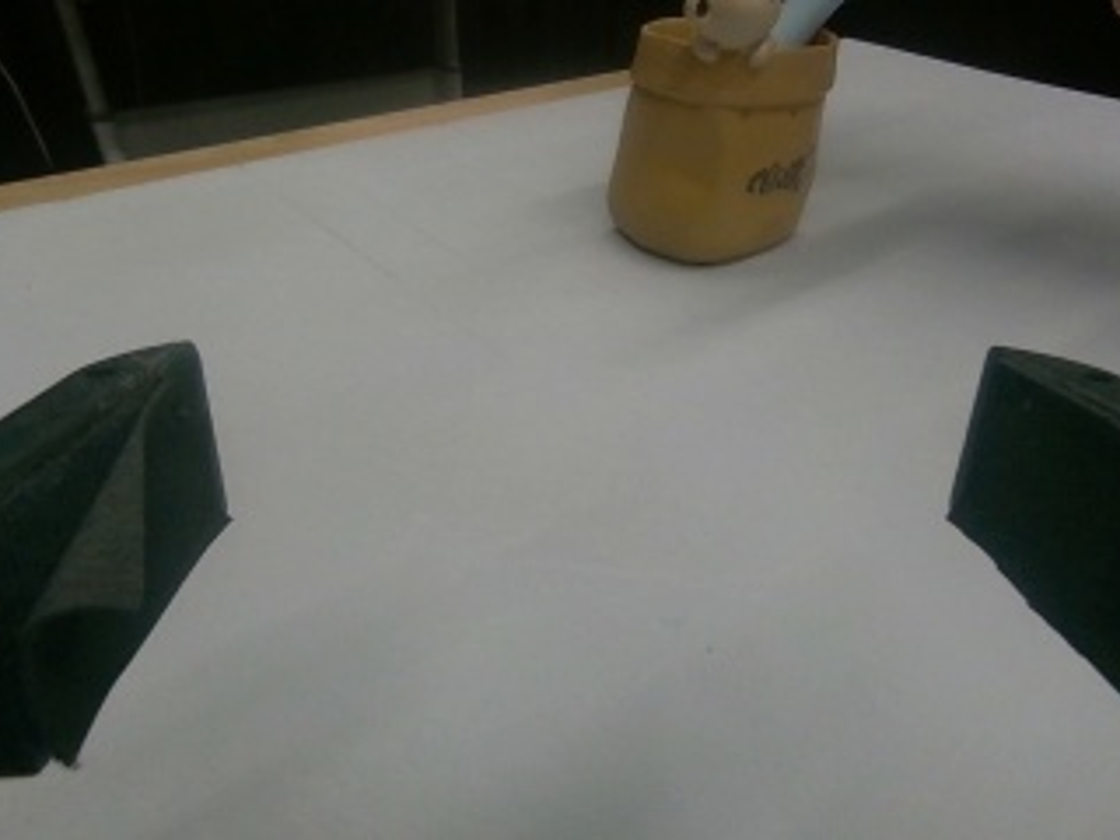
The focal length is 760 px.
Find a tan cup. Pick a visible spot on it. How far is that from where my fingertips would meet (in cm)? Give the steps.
Where the fingertips would meet: at (584, 388), depth ≈ 10.8 cm
Tan cup: at (715, 152), depth ≈ 27.1 cm
Ahead = object depth − fingertip depth = 27.1 − 10.8 = 16.3 cm
Right of the fingertips ≈ 5.4 cm
Down from the fingertips ≈ -9.2 cm
Total distance = √(ahead² + right² + down²) = √(16.3² + 5.4² + (-9.2)²) = 19.5 cm
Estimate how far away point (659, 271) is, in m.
0.295
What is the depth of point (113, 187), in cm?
35.2
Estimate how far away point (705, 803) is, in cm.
13.1
